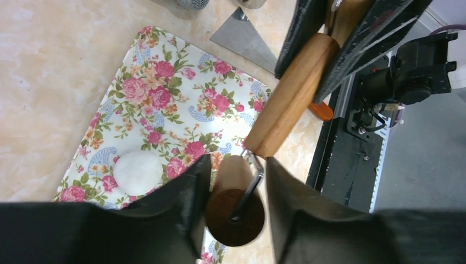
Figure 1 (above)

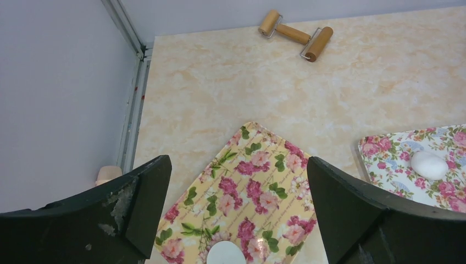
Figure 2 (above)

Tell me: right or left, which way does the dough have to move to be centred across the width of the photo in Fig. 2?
left
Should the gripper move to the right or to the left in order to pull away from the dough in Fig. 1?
right
